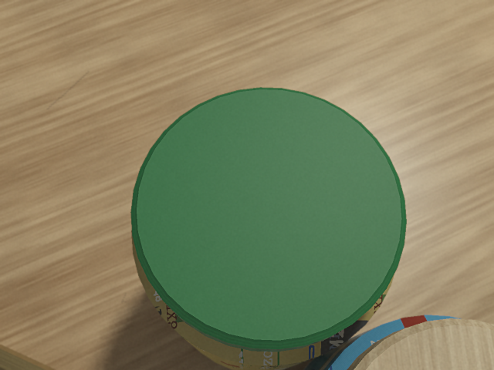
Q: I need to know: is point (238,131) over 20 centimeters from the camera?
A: No
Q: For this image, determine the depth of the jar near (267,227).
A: 14.0 centimeters, roughly.
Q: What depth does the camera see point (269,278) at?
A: Depth: 13.5 centimeters.
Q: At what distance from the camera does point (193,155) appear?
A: 14.7 centimeters or so.
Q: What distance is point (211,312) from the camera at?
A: It's 13.1 centimeters away.
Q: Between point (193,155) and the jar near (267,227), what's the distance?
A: Roughly 3.0 centimeters in a straight line.
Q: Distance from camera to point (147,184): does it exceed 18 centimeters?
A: No
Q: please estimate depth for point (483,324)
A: Around 13.8 centimeters.
